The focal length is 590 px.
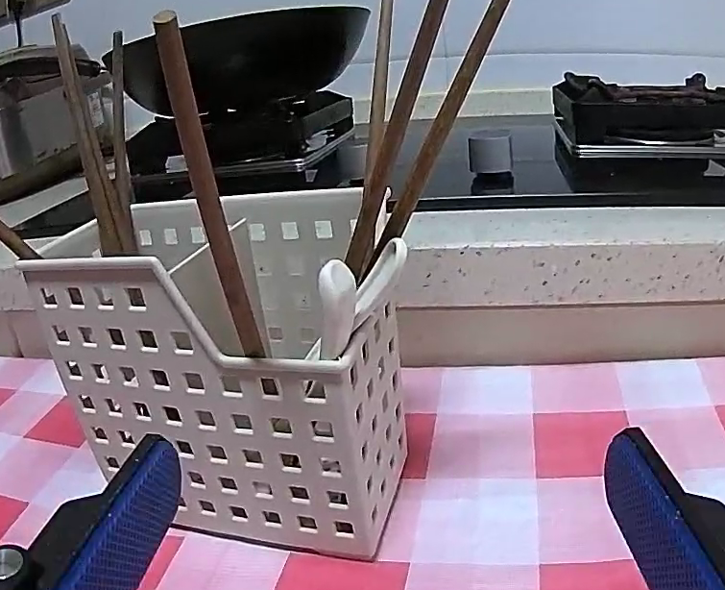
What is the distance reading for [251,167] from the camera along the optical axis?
58.0cm

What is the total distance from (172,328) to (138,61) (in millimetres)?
421

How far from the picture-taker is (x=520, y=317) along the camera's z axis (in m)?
0.358

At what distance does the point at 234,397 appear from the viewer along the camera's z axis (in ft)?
0.722

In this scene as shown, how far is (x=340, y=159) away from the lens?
595 millimetres

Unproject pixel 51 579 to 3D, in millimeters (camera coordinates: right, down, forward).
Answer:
(-47, 42, 72)

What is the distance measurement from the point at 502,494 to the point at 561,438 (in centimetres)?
5.5

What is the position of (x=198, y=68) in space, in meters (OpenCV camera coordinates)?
(-0.156, -0.211, 0.514)

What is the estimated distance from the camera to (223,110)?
1.887 ft

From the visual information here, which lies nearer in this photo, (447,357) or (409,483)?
(409,483)

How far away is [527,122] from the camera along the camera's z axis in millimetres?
715

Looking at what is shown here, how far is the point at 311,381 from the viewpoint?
0.695 feet

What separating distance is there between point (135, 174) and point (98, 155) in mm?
367

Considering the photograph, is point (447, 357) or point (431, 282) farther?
point (447, 357)

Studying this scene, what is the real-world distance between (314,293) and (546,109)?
2.227 ft

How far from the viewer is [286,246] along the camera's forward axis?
10.84 inches

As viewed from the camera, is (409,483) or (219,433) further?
(409,483)

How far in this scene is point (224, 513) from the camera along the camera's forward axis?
256 mm

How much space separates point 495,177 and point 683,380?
20.7 centimetres

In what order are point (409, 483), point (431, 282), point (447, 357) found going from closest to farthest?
point (409, 483) < point (431, 282) < point (447, 357)

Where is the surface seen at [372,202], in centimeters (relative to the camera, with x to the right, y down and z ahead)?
(0.4, -3.8, 24.5)

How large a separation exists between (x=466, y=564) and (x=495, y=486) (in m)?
0.054

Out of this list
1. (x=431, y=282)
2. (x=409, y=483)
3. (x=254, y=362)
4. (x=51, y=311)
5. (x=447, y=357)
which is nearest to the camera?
(x=254, y=362)
